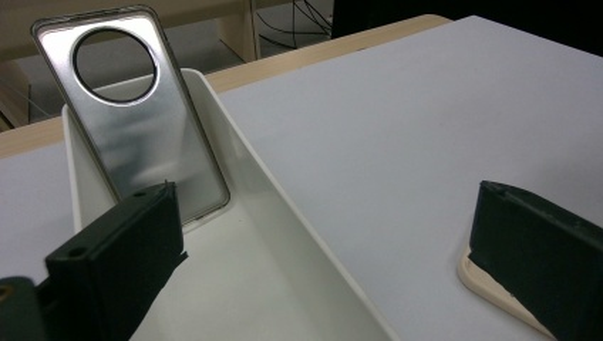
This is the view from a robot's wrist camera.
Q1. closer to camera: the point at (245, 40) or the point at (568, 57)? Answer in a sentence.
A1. Between the point at (568, 57) and the point at (245, 40), the nearer to the camera turns out to be the point at (568, 57).

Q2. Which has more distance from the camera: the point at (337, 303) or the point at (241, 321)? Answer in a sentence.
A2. For the point at (241, 321) versus the point at (337, 303), the deeper object is the point at (241, 321).

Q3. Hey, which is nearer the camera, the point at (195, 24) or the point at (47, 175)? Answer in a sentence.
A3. Of the point at (195, 24) and the point at (47, 175), the camera is closer to the point at (47, 175).

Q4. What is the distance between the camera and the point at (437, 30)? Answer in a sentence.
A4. The estimated depth of the point at (437, 30) from the camera is 545 mm.

